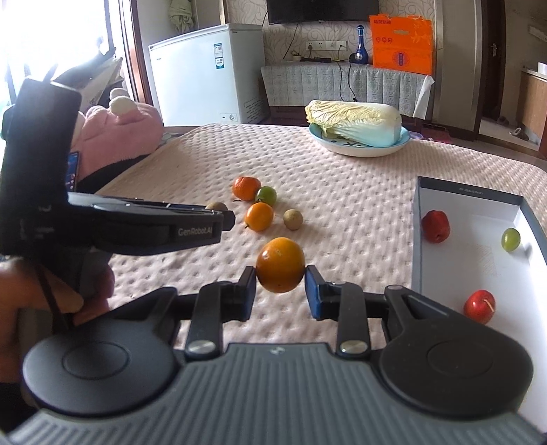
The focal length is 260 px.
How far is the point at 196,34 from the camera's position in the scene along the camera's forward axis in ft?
4.727

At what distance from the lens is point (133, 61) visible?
5.663ft

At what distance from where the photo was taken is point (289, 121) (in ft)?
6.145

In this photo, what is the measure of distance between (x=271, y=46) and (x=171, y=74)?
0.891 metres

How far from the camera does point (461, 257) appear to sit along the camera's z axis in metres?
0.226

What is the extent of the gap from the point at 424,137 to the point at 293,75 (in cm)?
101.3

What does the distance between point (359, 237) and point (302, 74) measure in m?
1.687

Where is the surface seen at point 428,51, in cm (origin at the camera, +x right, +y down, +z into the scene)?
(94.1, -102.3, 111.6)

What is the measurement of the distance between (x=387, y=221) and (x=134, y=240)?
0.274 metres

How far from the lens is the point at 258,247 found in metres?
0.284

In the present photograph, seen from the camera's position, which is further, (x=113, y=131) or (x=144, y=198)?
(x=113, y=131)

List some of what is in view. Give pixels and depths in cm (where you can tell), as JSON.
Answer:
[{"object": "green grape", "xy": [511, 239]}, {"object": "open grey box", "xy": [467, 198], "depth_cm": 26.9}, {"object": "orange fruit", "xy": [280, 265], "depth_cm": 13.3}]

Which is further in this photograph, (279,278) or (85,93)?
(85,93)

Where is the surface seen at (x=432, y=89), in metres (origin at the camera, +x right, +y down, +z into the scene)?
(1.215, -0.996, 1.519)

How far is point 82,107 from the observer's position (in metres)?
0.851

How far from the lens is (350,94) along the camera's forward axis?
1.542m

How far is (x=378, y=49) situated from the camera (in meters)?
1.285
